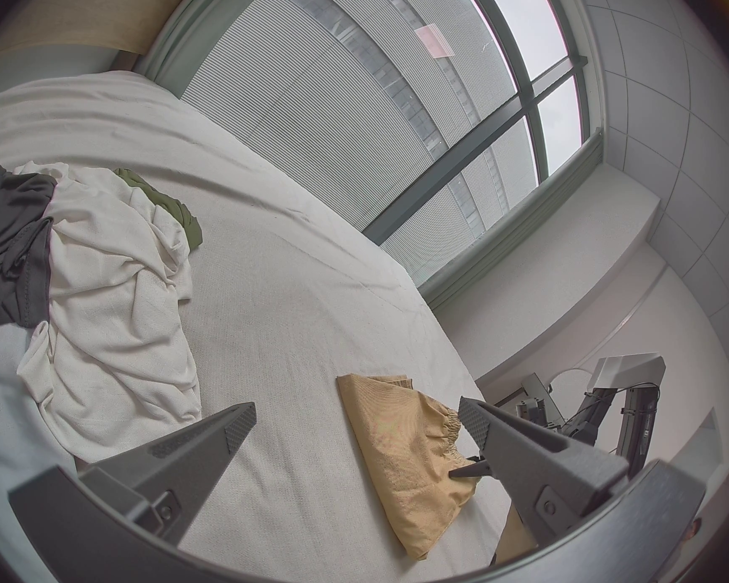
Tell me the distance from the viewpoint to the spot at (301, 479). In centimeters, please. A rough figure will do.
16 centimeters
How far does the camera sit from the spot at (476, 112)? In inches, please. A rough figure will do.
44 inches
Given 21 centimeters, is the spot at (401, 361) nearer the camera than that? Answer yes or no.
No
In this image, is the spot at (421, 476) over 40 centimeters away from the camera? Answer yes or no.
No
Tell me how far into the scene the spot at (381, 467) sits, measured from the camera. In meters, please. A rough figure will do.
0.21 meters
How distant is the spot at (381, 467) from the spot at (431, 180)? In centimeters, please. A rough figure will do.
148 centimeters
